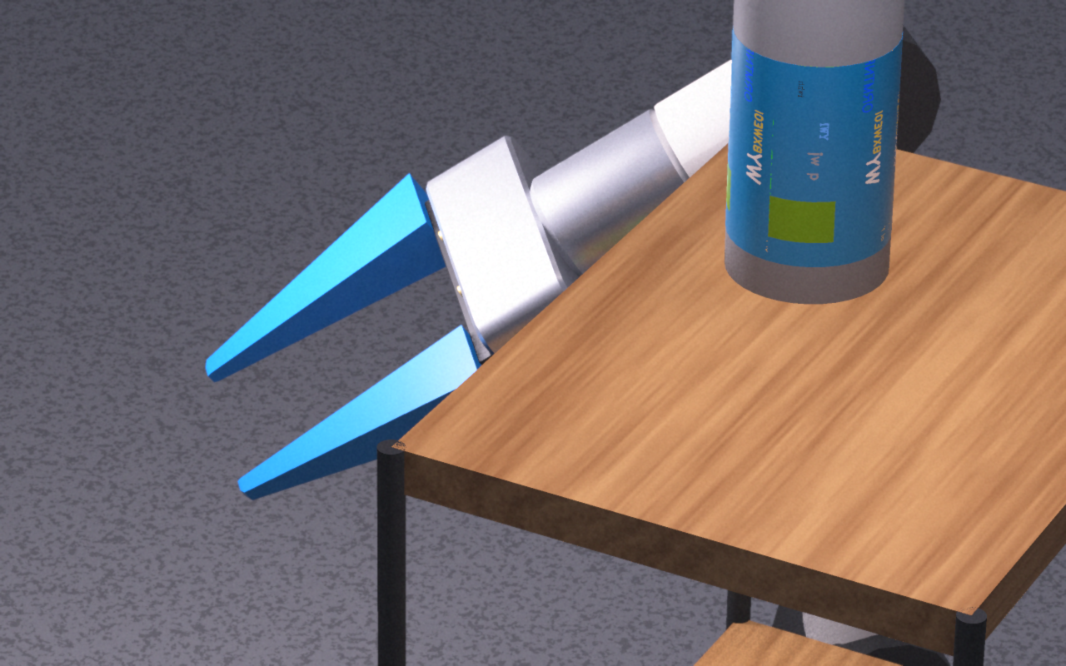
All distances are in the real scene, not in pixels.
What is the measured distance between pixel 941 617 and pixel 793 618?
59.2cm

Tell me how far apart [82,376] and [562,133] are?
395mm

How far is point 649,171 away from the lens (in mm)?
1895

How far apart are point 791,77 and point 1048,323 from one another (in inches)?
5.10

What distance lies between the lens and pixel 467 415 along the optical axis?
1609 millimetres

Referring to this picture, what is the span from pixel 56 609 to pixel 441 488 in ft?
2.665

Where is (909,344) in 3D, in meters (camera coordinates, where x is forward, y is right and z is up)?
(1.656, 0.131, -0.004)

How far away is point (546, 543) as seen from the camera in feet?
7.969

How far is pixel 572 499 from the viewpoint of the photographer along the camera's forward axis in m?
1.563

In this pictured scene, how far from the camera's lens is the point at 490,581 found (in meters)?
2.397

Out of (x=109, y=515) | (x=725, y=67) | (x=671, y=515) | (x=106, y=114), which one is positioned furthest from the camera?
(x=106, y=114)

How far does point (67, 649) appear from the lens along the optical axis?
2.337 metres

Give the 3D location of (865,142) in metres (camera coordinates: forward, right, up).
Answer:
(1.654, 0.116, 0.066)

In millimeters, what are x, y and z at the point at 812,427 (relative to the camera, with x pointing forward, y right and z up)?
(1605, 95, -32)

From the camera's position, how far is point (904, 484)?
1574mm

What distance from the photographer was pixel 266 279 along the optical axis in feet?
8.755

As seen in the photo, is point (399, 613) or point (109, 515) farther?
point (109, 515)

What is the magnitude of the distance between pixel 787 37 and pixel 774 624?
1.775ft

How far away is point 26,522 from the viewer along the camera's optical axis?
244.0 centimetres

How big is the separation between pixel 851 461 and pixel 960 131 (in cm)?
127.2

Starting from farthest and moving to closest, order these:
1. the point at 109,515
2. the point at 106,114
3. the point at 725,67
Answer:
1. the point at 106,114
2. the point at 109,515
3. the point at 725,67

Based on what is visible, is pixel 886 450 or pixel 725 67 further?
pixel 725 67

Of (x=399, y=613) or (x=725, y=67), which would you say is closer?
(x=399, y=613)
